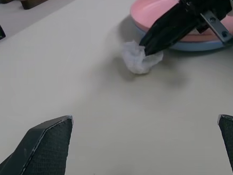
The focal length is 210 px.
The crumpled white wad at pixel x=139, y=61 is at a depth of 11 in.
Of the spot at pixel x=36, y=31 and the spot at pixel x=55, y=146, the one in front from the camera's view is the spot at pixel x=55, y=146.
Looking through the camera, the spot at pixel x=219, y=12 is about 9 in away.
The photo places the spot at pixel x=86, y=93 at a depth of 10 in.
Between the spot at pixel x=219, y=12 and the spot at pixel x=62, y=153, the distance is 9 in.
